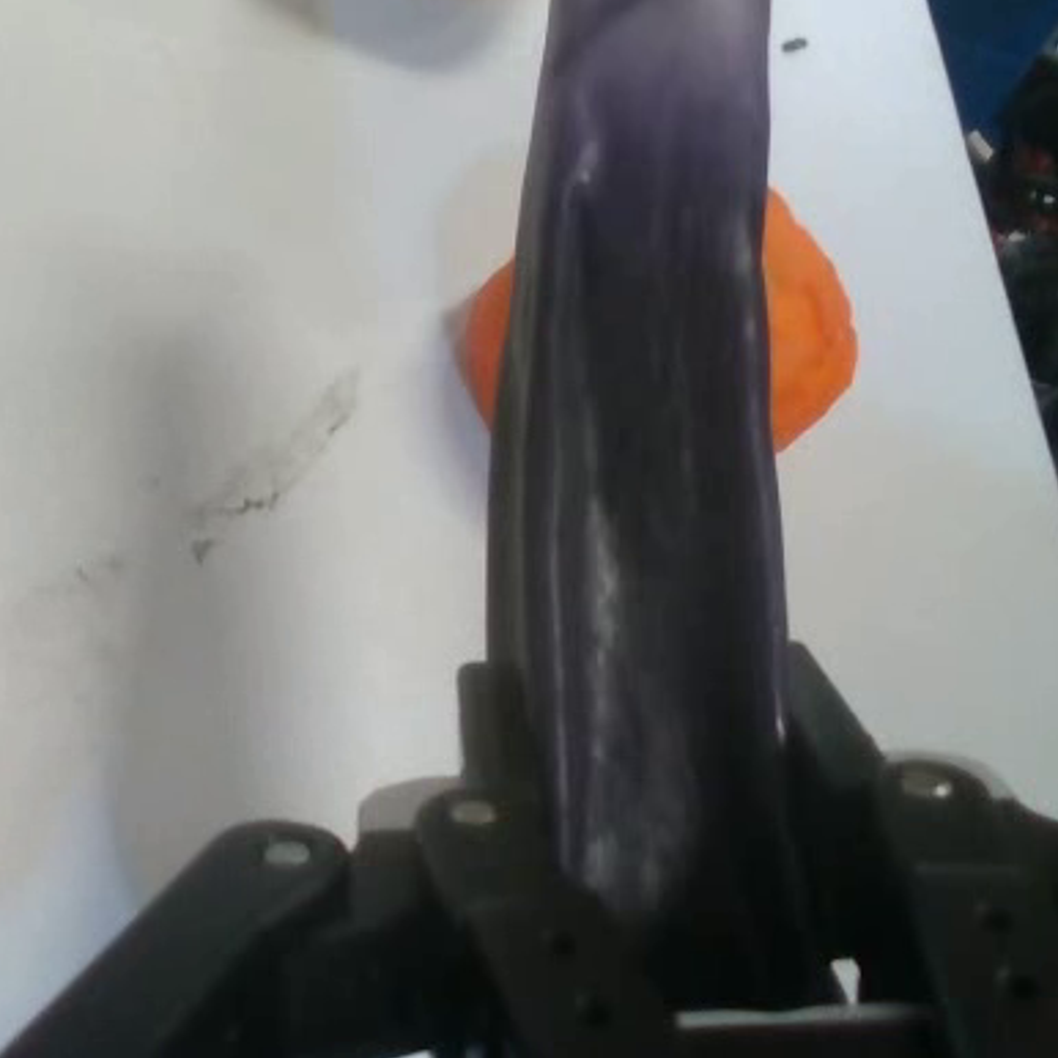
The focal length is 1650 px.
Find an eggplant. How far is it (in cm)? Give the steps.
Location: (637, 568)
Edge pixels: (498, 421), (766, 407)
Size in pixels = √((766 - 498)² + (421 - 407)²) = 268 px
Physical size ≈ 2.8 cm
Distance from the camera = focal length · physical size / size in pixels = 1650 · 2.8 / 268 = 17.2 cm
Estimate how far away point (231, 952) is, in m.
0.12
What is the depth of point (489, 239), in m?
0.33
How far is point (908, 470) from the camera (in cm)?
35.7
